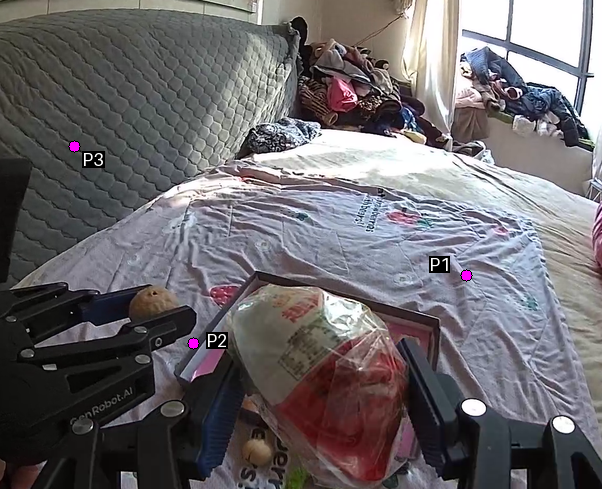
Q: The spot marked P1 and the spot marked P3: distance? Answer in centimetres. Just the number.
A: 92.1
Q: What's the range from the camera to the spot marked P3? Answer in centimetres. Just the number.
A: 61.3
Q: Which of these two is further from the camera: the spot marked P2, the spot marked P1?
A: spot marked P1
